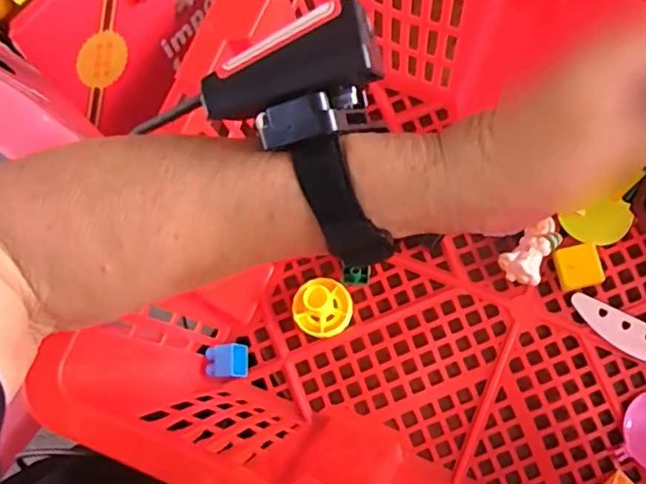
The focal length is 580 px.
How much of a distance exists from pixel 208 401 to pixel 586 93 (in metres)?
0.286

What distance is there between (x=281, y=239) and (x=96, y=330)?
0.421 feet

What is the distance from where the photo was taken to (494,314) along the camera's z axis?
426 millimetres

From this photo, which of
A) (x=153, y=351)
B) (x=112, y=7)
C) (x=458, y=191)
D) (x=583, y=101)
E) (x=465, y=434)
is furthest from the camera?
(x=112, y=7)

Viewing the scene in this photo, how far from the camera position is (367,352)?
430mm

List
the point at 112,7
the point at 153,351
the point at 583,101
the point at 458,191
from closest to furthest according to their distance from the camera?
1. the point at 583,101
2. the point at 458,191
3. the point at 153,351
4. the point at 112,7

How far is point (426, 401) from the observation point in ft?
1.371

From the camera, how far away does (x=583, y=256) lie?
409 mm

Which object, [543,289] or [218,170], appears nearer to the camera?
[218,170]

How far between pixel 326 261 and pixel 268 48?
0.243 meters

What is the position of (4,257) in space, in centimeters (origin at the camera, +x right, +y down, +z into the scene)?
(-12.5, 0.7, 24.6)

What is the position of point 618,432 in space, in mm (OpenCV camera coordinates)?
(216, 139, 390)

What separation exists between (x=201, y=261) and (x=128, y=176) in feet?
0.146

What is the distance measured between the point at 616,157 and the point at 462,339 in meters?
0.252

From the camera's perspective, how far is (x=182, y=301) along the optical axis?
0.417m

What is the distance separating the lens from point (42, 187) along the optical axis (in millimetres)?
248

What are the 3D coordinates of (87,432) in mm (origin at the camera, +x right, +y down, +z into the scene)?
(-113, 94, 289)

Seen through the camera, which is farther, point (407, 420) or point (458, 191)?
point (407, 420)

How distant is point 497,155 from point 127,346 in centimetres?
23.6

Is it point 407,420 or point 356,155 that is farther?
point 407,420

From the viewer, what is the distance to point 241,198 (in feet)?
0.795

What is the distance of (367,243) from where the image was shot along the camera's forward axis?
0.815 ft

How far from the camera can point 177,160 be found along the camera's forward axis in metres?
0.249
